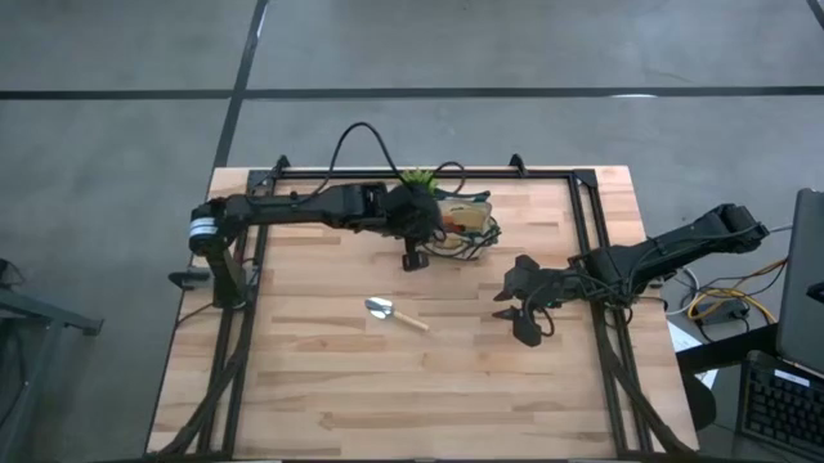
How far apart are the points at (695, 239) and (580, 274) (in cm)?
19.3
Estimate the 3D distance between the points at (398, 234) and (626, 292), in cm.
51.1
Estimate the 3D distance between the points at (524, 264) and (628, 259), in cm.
20.8
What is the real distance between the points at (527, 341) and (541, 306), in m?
0.073
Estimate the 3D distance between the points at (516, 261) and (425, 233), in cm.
20.8
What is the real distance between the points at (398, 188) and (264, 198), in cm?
22.3
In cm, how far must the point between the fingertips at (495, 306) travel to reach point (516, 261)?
11.0
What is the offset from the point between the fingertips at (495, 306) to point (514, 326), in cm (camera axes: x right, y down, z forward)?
1.5, 1.7, -10.9
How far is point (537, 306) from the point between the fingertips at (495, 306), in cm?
11.2
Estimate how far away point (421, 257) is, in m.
0.803
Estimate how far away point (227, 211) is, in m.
0.660
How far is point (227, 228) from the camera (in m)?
0.669
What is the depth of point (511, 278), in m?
0.785
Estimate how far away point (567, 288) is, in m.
0.700
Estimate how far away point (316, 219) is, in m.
0.703
